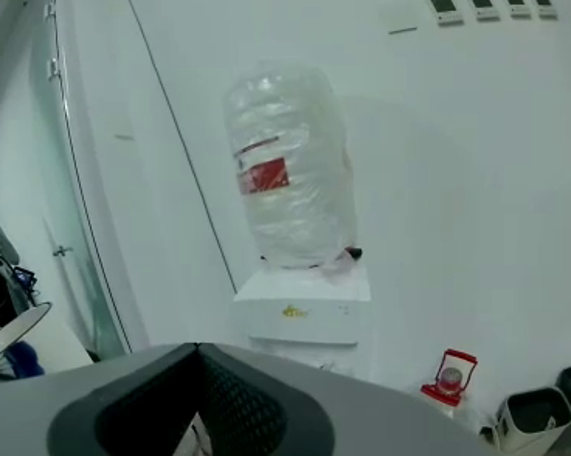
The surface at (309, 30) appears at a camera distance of 58.1 cm.
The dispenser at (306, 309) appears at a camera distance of 48.6 cm.
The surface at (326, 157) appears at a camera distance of 47.2 cm.
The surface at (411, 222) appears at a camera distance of 67.0 cm.
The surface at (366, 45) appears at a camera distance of 57.3 cm.
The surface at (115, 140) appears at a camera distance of 66.3 cm.
